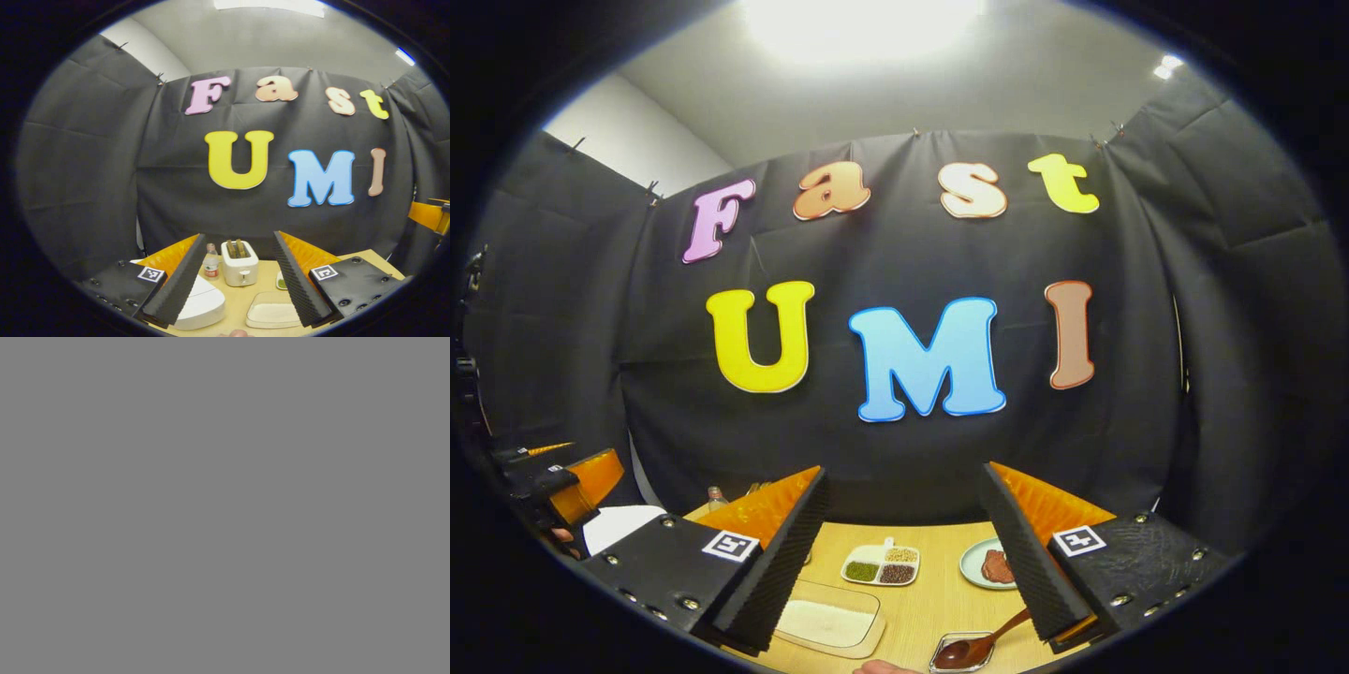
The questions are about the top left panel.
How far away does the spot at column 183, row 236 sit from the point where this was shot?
Estimated at 59.5 cm.

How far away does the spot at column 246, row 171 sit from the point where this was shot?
Estimated at 56.9 cm.

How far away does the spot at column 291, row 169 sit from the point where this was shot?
Estimated at 52.7 cm.

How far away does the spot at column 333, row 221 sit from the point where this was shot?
Estimated at 45.1 cm.

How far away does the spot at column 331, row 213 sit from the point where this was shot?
Estimated at 46.1 cm.

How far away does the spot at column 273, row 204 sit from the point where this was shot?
Estimated at 52.5 cm.

